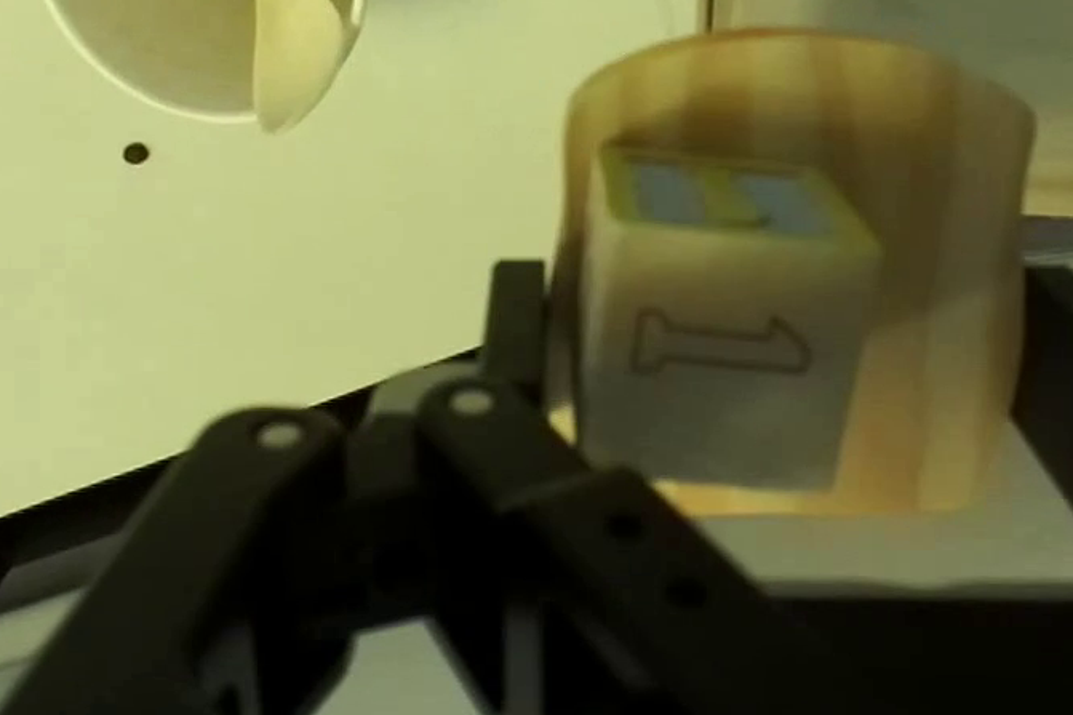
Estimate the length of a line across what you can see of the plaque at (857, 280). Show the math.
True span ≈ 6.4 cm
Opposite edges: (553, 262), (1022, 291)
Apparent span = sqrt((1022 - 553)^2 + (291 - 262)^2) = 470 px
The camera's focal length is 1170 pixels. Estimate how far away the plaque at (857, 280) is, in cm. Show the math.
Depth = focal length * true span / apparent span = 1170 * 6.4 / 470 = 15.9 cm
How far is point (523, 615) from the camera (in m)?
0.100
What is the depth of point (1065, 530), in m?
0.382
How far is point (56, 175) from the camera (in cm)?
47.9
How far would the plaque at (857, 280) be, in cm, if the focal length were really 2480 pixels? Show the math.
Depth = focal length * true span / apparent span = 2480 * 6.4 / 470 = 33.8 cm
